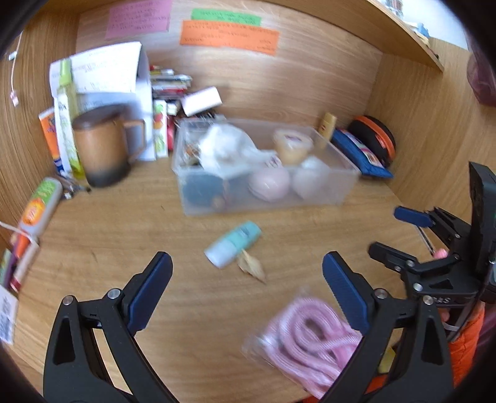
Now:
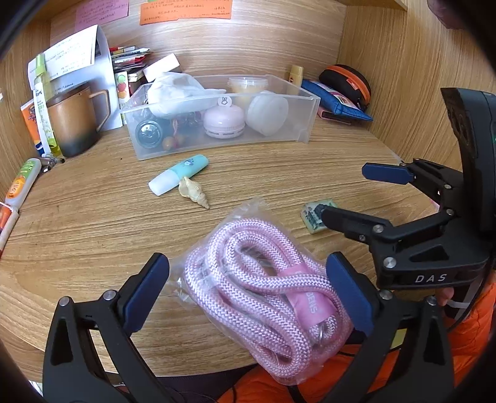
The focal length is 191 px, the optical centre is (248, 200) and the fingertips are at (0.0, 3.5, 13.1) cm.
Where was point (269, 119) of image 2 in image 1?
[313, 187]
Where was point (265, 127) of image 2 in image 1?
[307, 193]
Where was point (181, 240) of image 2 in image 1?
[247, 314]
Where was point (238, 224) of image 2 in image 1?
[301, 304]
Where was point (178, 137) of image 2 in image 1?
[228, 198]
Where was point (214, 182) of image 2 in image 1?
[266, 253]
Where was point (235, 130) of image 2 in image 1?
[281, 195]
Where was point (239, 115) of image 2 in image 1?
[286, 179]
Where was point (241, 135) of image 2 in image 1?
[284, 198]
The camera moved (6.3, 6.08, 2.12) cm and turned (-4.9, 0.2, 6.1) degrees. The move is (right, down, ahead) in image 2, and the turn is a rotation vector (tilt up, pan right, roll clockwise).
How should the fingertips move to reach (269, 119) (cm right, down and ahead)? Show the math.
In image 1: (313, 187)
Lens distortion: too large to triangulate
Depth by eye ≈ 24.1 cm
Right of the camera ≈ 2.9 cm
Down from the camera ≈ -11.0 cm
Offset = (right, down, depth) − fingertips = (2.9, -11.0, 24.1) − (0.0, 3.5, 13.1) = (2.9, -14.5, 11.0) cm
Between the fingers? no
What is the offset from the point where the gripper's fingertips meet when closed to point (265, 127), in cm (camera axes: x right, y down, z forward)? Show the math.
In image 1: (307, 193)
Lens distortion: too large to triangulate
Depth by eye ≈ 25.0 cm
Right of the camera ≈ 2.4 cm
Down from the camera ≈ -10.1 cm
Offset = (right, down, depth) − fingertips = (2.4, -10.1, 25.0) − (0.0, 3.5, 13.1) = (2.4, -13.6, 11.9) cm
Between the fingers? no
